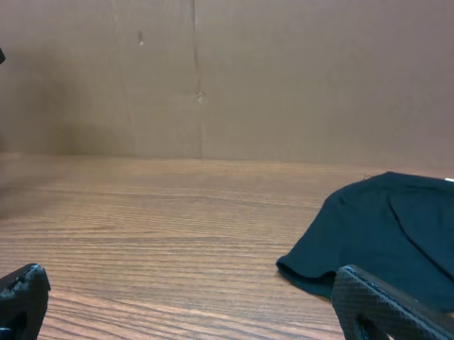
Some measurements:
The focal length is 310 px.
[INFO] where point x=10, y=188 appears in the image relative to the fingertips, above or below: above
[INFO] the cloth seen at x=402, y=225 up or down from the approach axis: down
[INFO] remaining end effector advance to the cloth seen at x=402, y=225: 26 centimeters
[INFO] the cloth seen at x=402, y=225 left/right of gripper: right
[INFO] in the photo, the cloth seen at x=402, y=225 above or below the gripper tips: above
